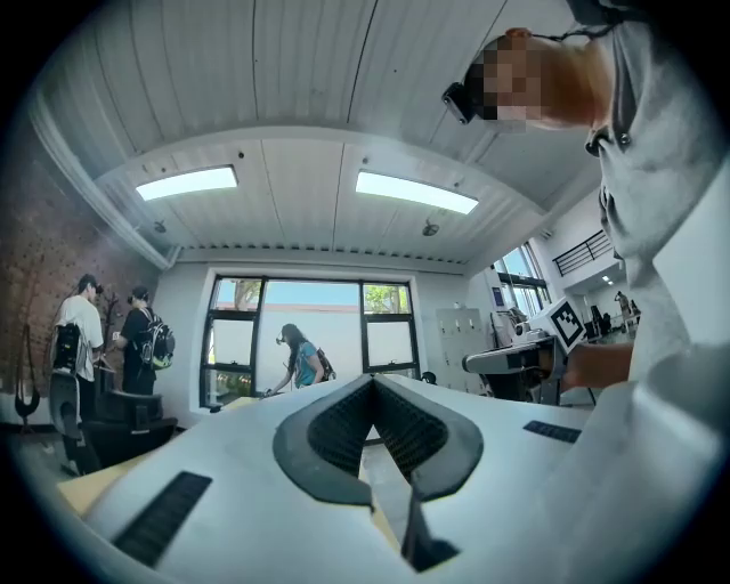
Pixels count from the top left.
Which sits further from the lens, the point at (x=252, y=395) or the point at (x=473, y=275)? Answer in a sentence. Depth comparison of the point at (x=473, y=275) and the point at (x=252, y=395): the farther is the point at (x=473, y=275).
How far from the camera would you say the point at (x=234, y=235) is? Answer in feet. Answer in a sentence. From where the picture was taken, the point at (x=234, y=235) is about 6.9 feet away.
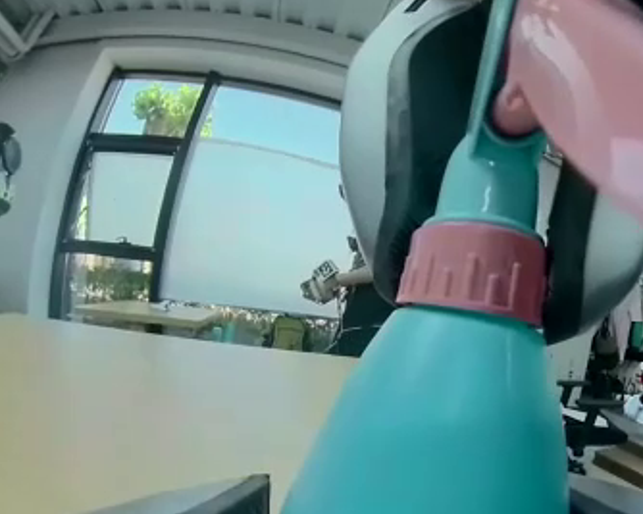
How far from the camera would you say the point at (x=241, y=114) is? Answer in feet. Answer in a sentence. From where the picture was taken, the point at (x=241, y=114) is about 8.2 feet away.
